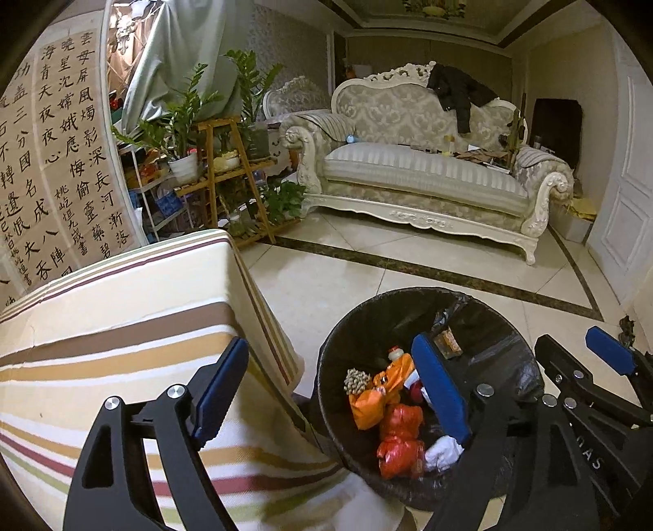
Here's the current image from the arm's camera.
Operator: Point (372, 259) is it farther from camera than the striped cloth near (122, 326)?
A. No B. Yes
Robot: B
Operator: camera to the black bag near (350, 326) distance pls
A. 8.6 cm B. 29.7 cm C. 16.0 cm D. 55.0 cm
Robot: B
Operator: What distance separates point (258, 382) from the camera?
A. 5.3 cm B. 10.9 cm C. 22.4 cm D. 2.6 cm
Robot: C
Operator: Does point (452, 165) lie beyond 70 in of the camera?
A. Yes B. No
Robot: B
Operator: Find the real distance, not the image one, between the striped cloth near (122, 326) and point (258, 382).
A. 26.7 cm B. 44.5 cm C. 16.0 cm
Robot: C
